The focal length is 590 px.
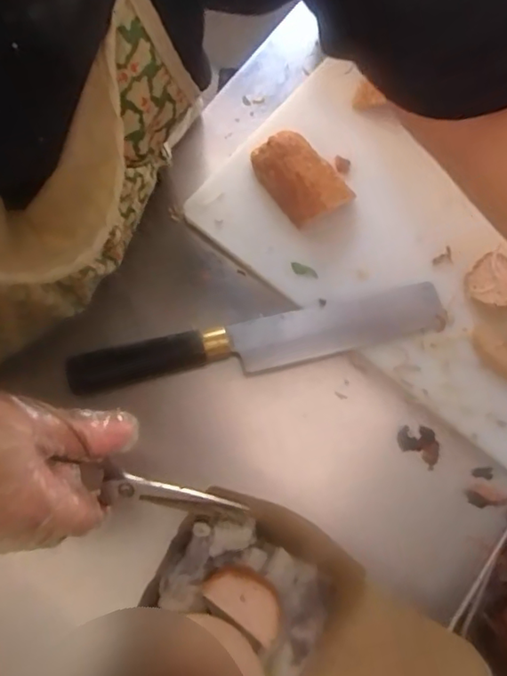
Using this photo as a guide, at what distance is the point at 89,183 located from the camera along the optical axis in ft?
0.886

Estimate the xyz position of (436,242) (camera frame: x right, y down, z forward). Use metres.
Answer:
(0.156, -0.082, 0.502)

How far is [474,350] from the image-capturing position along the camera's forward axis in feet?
1.558

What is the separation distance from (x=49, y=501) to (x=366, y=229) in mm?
335

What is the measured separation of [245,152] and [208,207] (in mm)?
67

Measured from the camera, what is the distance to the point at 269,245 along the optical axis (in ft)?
1.627

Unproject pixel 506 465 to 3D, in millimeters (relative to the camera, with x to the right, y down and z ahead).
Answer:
(195, 98, 452)

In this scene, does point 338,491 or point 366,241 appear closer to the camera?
point 338,491

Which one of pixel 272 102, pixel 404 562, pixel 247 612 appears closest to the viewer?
pixel 247 612

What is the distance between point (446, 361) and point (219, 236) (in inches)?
8.45

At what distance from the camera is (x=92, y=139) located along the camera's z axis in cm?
25.4

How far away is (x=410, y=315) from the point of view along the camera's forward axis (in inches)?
19.11

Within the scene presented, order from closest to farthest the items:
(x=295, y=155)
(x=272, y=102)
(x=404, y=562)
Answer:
(x=404, y=562) → (x=295, y=155) → (x=272, y=102)

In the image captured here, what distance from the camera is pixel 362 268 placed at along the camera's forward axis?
0.499 metres

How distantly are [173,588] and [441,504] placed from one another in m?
0.212

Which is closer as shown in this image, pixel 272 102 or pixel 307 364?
pixel 307 364

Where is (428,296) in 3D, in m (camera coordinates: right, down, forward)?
(0.146, -0.035, 0.490)

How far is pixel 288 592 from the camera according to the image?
411 mm

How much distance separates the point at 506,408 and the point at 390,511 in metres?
0.122

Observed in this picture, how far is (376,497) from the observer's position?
458 millimetres

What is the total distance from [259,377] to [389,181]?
20.9 centimetres

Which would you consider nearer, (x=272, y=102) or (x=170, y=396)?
(x=170, y=396)

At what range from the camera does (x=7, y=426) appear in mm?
325
